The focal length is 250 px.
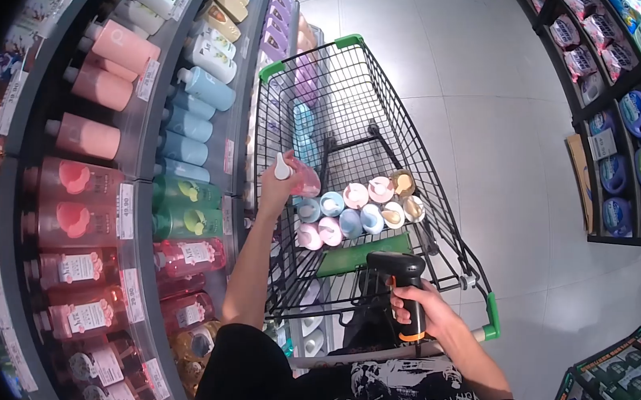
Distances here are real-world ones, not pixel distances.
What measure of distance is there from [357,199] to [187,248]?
1.600 ft

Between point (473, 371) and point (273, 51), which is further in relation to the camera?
point (273, 51)

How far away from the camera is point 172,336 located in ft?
1.601

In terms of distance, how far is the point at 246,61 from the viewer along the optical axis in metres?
0.719

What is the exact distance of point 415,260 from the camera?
0.364 meters

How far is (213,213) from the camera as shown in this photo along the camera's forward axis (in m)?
0.632

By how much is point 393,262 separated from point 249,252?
0.249 m

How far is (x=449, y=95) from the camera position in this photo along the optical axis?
3.948ft

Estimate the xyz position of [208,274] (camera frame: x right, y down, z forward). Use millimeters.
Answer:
(-355, 230, 692)

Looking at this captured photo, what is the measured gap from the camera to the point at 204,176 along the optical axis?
2.285 feet

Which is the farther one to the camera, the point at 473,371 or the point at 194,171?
the point at 194,171

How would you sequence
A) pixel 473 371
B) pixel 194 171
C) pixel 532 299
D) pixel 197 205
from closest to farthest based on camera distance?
1. pixel 473 371
2. pixel 197 205
3. pixel 194 171
4. pixel 532 299

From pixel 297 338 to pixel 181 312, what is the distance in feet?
1.838

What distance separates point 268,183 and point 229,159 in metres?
0.248

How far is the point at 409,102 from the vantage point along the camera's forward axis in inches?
53.02

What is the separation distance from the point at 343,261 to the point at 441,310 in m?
0.380

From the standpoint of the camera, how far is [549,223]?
3.098ft

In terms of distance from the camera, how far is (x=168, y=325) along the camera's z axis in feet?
1.648

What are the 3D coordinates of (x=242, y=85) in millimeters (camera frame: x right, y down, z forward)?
(-260, -369, 711)

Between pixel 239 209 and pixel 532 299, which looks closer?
pixel 239 209

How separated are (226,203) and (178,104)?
1.075 feet

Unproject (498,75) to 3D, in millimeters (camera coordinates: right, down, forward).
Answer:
(1071, -792, 1074)

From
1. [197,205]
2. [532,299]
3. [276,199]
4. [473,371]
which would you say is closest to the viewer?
[473,371]
